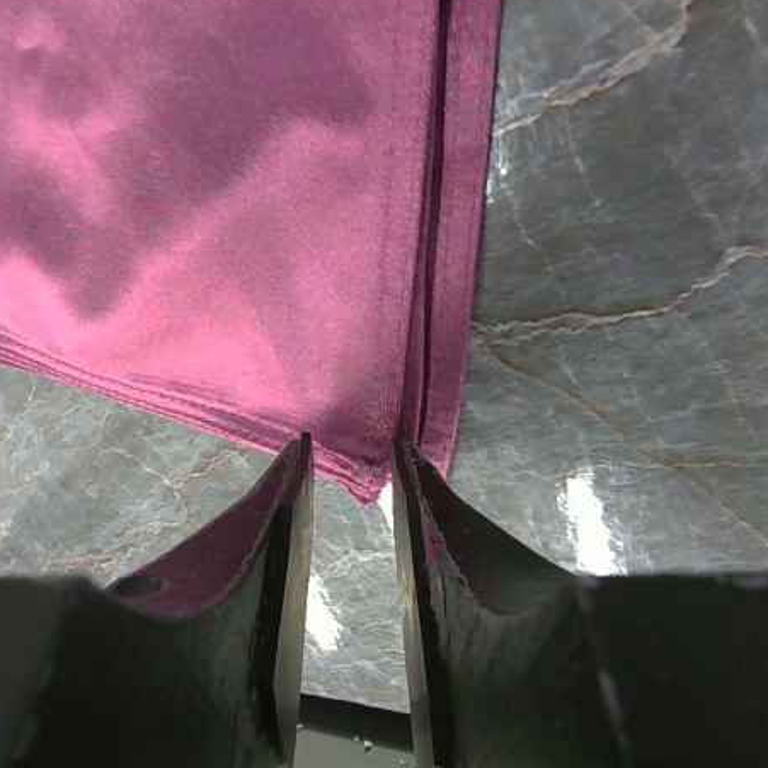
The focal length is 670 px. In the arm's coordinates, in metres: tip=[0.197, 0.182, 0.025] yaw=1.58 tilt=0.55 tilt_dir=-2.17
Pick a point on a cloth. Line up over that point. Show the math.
Cloth: at (169, 181)
Where the gripper would land: (369, 432)
Offset right in the picture ≈ -0.049 m
Offset up in the picture ≈ 0.053 m
Picture right, in the arm's axes = (cos(yaw), sin(yaw)) = (cos(1.58), sin(1.58)) = (-0.009, 1.000)
Picture up, in the arm's axes = (-sin(yaw), cos(yaw)) = (-1.000, -0.009)
Move = offset right × picture right + offset up × picture up = -0.049 × (-0.009, 1.000) + 0.053 × (-1.000, -0.009) = (-0.053, -0.049) m
New position = tip + move = (0.197, 0.182) + (-0.053, -0.049) = (0.144, 0.133) m
Distance to move = √((-0.053)² + (-0.049)²) = 0.072 m
Lined up to begin with (within 0.02 m)? 0.072 ≥ 0.02, so no
